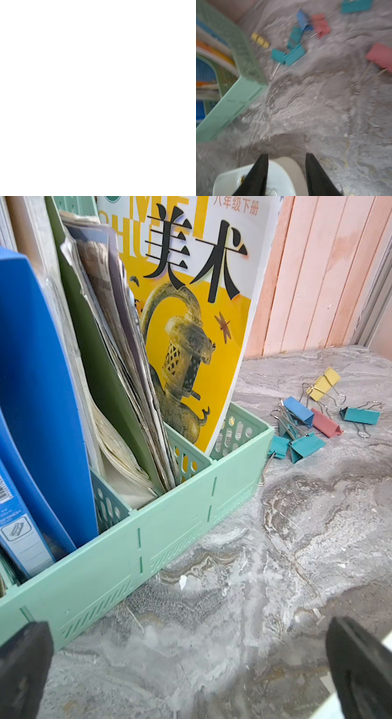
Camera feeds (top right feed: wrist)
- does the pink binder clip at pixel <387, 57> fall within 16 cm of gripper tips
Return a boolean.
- false
